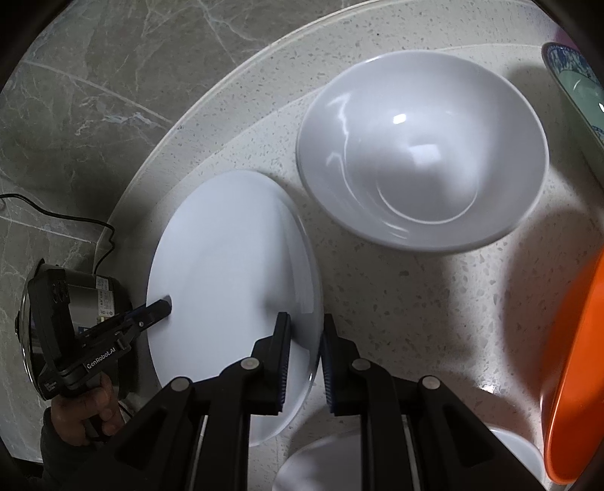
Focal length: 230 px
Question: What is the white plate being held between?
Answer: The white plate is between the black jaws of the gripper.

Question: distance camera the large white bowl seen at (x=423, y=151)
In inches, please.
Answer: 4.6 inches

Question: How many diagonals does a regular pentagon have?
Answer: A regular pentagon has five diagonals.

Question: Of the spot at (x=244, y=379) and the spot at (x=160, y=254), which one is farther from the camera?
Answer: the spot at (x=160, y=254)

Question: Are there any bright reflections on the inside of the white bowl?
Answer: Yes, shiny highlights from the light can be seen inside the white bowl.

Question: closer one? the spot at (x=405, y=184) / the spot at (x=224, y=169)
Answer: the spot at (x=405, y=184)

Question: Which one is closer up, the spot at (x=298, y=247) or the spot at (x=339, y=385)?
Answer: the spot at (x=339, y=385)

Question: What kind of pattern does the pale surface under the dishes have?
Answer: It is speckled with small grey flecks.

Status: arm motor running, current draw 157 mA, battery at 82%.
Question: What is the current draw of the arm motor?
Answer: The arm motor's current draw is 157 mA.

